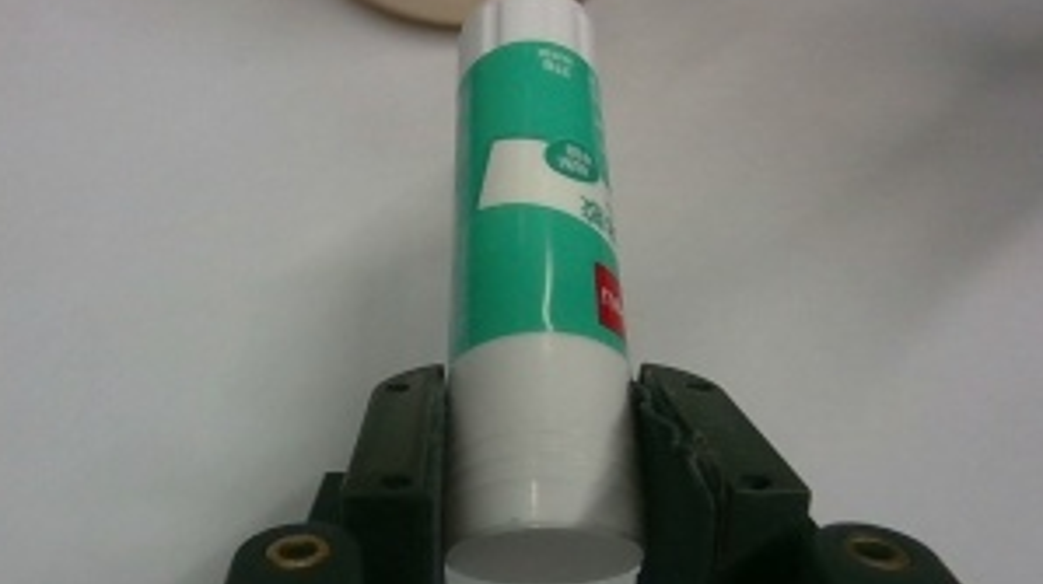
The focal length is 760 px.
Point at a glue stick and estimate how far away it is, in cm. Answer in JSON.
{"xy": [544, 470], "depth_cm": 7.8}
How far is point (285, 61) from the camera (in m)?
0.220
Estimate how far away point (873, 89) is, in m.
0.231
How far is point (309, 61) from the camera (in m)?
0.221
